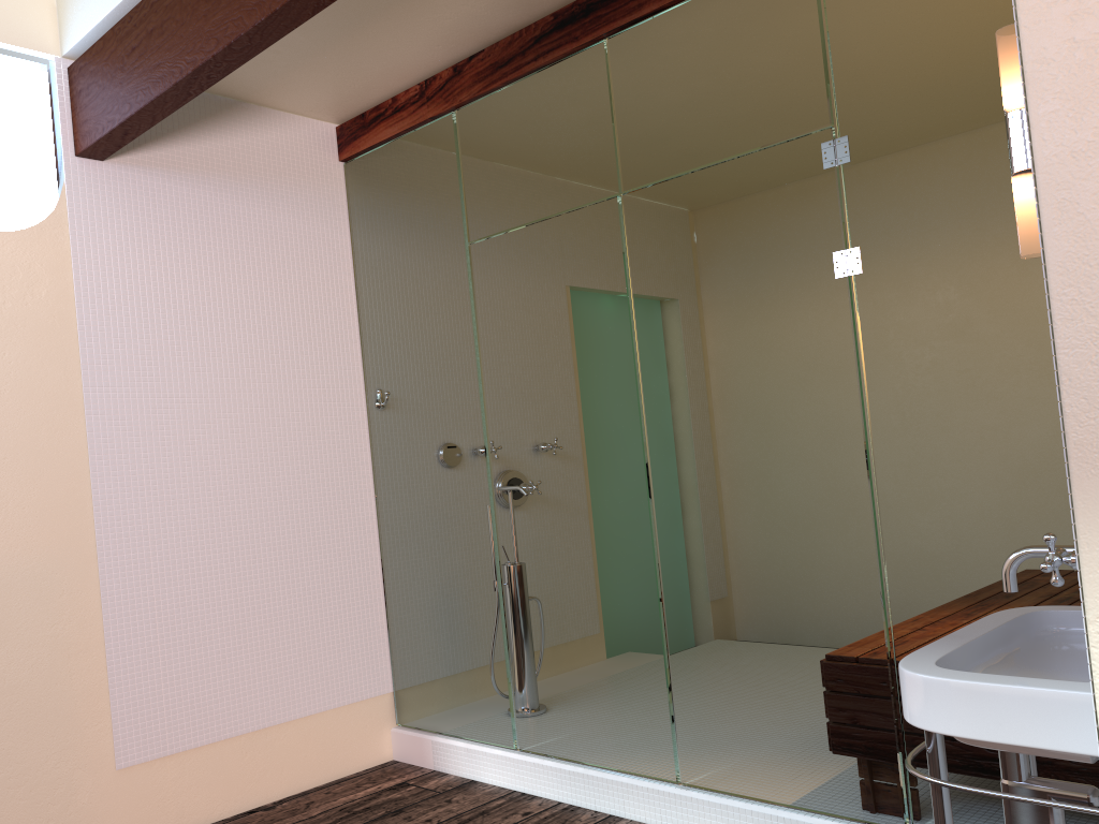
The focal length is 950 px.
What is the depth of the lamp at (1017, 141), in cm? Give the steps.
Opposite edges: (1005, 26), (1030, 258)
Actual span ≈ 33.2 cm
Span in the image = sqrt((1030 - 1005)^2 + (258 - 26)^2) = 233 px
Distance = focal length * actual span / span in the image = 950 * 33.2 / 233 = 135.4 cm
